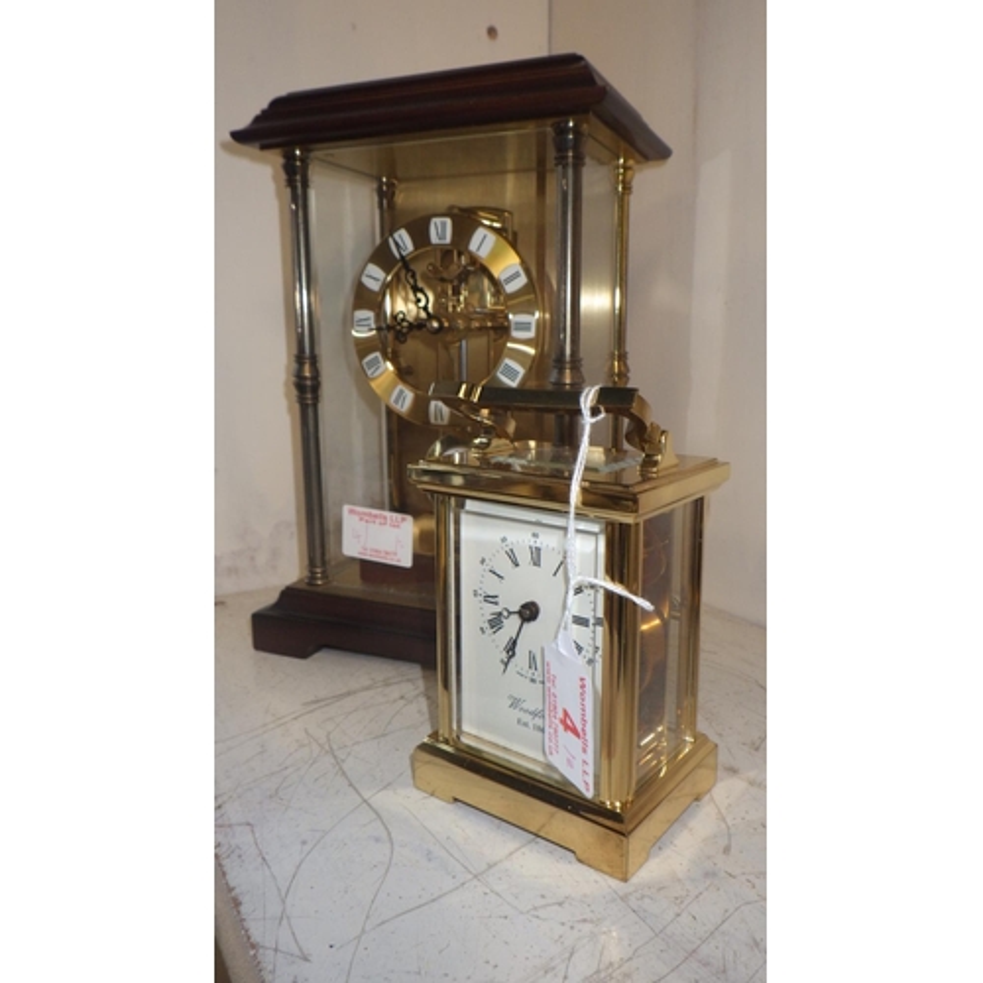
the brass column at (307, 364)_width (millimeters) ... 10
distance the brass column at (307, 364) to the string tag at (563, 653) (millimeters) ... 202
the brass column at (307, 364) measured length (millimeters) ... 177
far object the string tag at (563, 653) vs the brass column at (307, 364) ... brass column
